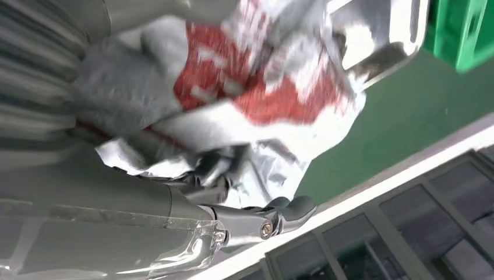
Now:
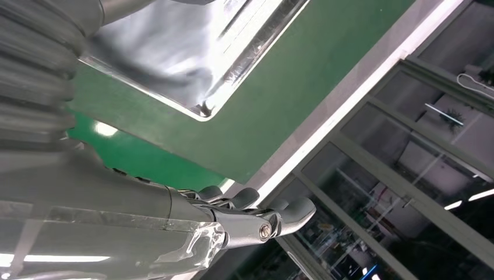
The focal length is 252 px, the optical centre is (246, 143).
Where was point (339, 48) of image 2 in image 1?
[375, 143]
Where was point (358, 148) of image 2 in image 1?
[394, 231]
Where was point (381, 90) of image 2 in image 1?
[440, 175]
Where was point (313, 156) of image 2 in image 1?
[340, 222]
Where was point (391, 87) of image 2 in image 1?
[453, 175]
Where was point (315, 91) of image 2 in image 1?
[334, 180]
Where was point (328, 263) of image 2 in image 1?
out of view
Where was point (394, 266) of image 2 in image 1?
out of view
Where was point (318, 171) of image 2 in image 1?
[340, 239]
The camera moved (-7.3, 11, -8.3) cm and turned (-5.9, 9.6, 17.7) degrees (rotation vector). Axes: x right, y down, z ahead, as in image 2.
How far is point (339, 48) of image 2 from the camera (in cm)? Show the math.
Match in image 1: (375, 143)
Lens distortion: small
Corrected for the turn = (375, 143) rotated by (5.9, -9.6, -17.7) degrees = (318, 87)
Parallax in y = 87 - 48 = 39 px
Pixels from centre = 87 - 143 = -56 px
Depth = (focal length * move down - pixels from centre * move ahead) / parallax = (252 * 11 - (-56) * (-8.3)) / 39 = (2772 - 464.8) / 39 = 2307.2 / 39 = 59.2 cm
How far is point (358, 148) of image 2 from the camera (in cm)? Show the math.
Match in image 1: (394, 231)
Lens distortion: small
Corrected for the turn = (394, 231) rotated by (5.9, -9.6, -17.7) degrees = (354, 160)
Parallax in y = 160 - 148 = 12 px
Pixels from centre = 160 - 143 = 17 px
Depth = (focal length * move down - pixels from centre * move ahead) / parallax = (252 * 11 - 17 * (-8.3)) / 12 = (2772 - (-141.1)) / 12 = 2913.1 / 12 = 242.8 cm
